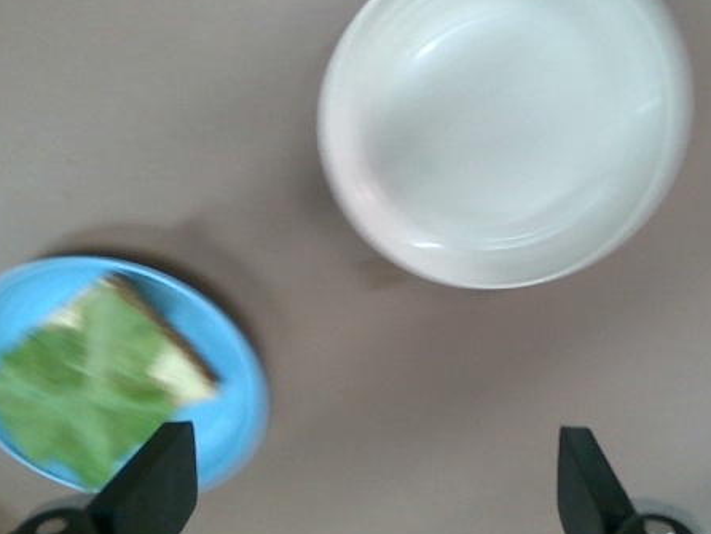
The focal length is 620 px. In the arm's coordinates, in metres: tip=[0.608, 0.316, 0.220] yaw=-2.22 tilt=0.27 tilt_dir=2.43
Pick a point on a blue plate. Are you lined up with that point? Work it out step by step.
Blue plate: pixel (228, 388)
Where the gripper would land: (407, 176)
Offset right in the image ≈ -0.128 m
Offset up in the image ≈ -0.155 m
Image right, in the arm's axes = (cos(yaw), sin(yaw)) = (cos(-2.22), sin(-2.22)) = (-0.605, -0.797)
Image up, in the arm's axes = (-sin(yaw), cos(yaw)) = (0.797, -0.605)
Move = offset right × image right + offset up × image up = -0.128 × (-0.605, -0.797) + (-0.155) × (0.797, -0.605) = (-0.046, 0.196) m
Target = tip + move = (0.608, 0.316) + (-0.046, 0.196) = (0.562, 0.512) m
Length of the move = √((-0.046)² + 0.196²) = 0.201 m
Lined up (within 0.02 m)? 0.201 ≥ 0.02, so no
